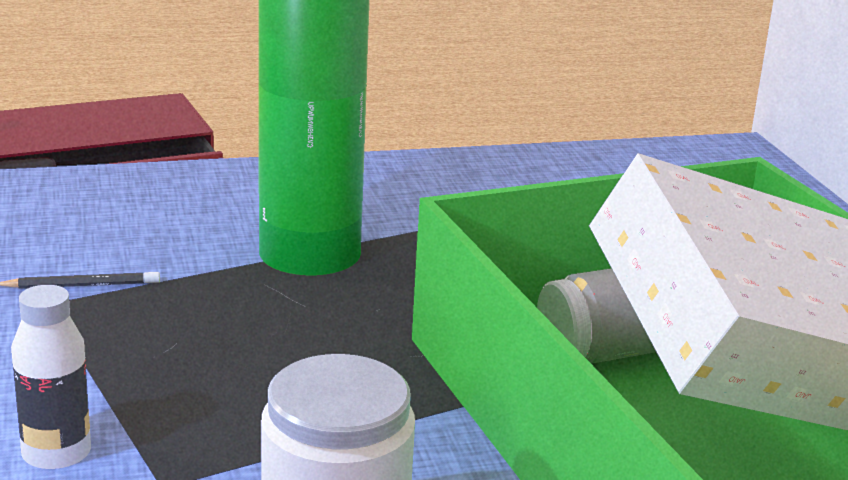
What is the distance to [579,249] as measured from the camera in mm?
1060

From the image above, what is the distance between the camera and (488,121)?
12.703 ft

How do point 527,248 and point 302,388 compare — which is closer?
point 302,388

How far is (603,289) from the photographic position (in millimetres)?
989

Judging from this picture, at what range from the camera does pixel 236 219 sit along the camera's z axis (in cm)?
122.3

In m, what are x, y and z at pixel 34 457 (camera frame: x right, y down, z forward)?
(-0.251, 0.140, 0.870)

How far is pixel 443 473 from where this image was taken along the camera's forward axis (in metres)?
0.890

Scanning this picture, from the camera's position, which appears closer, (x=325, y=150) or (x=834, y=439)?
(x=834, y=439)

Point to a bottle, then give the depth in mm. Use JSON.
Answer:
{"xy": [50, 380], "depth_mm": 844}

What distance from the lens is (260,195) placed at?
3.705ft

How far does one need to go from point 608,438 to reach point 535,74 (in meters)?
3.569

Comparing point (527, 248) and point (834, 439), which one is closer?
point (834, 439)

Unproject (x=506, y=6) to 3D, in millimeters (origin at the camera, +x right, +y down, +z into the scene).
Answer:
(302, -855, 4945)

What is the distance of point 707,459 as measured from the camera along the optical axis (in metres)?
0.914

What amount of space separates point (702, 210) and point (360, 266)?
1.211 feet

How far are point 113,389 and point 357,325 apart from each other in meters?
0.200

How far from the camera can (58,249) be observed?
1151 millimetres

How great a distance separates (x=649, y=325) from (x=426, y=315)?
0.218 m
